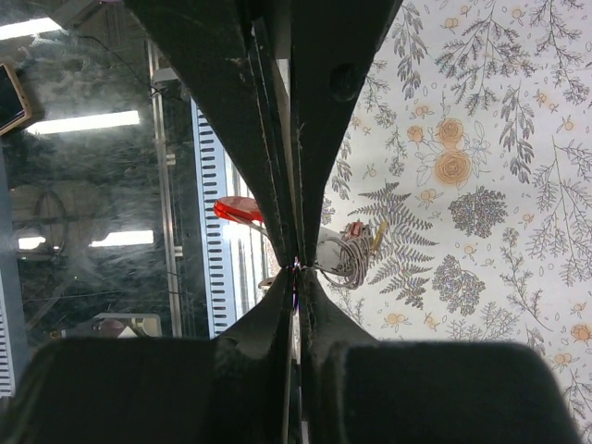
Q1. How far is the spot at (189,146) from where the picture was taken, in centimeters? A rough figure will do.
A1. 47 cm.

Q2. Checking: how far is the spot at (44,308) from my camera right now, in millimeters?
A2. 541 mm.

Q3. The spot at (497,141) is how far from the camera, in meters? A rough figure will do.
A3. 0.41 m.

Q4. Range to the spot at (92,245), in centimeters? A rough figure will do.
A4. 51 cm.

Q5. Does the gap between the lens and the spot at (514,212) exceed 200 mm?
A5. Yes.

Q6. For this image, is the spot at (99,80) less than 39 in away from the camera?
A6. Yes.

